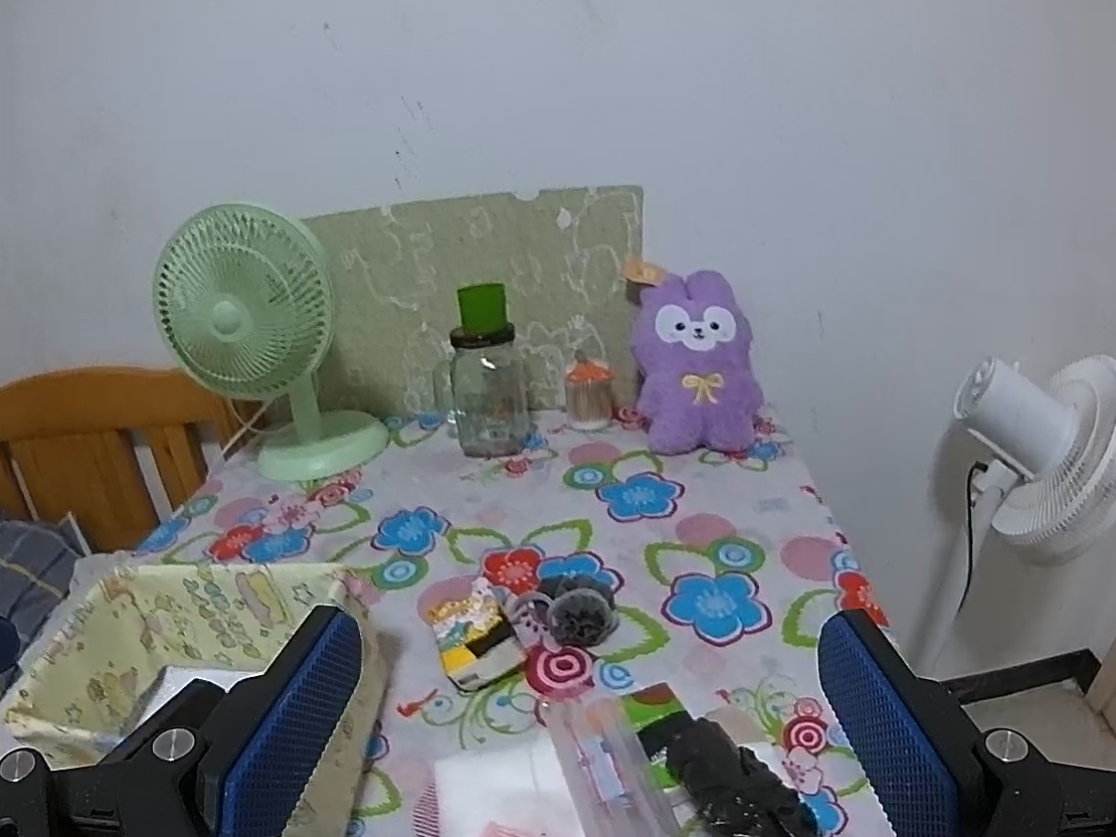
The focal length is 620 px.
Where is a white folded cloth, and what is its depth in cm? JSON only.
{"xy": [503, 792], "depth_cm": 28.3}
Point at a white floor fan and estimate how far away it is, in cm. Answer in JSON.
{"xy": [1045, 460], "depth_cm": 61.4}
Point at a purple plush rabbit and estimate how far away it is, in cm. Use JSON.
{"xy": [699, 364], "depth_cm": 66.2}
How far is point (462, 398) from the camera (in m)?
0.675
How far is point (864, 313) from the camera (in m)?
0.753
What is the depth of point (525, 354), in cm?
79.5
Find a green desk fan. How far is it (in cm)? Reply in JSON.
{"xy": [252, 350], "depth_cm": 56.1}
